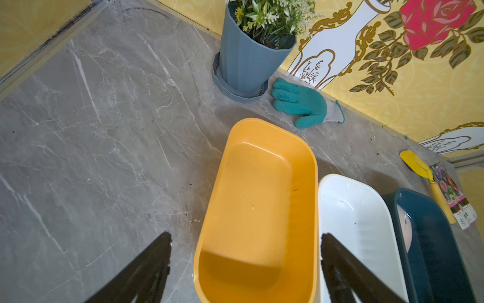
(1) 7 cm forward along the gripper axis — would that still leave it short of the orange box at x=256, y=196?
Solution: Yes.
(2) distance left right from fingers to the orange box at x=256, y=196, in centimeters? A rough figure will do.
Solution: 2 cm to the right.
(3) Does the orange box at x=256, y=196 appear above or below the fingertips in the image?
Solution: Above.
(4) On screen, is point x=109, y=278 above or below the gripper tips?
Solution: Below.
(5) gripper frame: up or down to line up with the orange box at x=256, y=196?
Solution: Down.
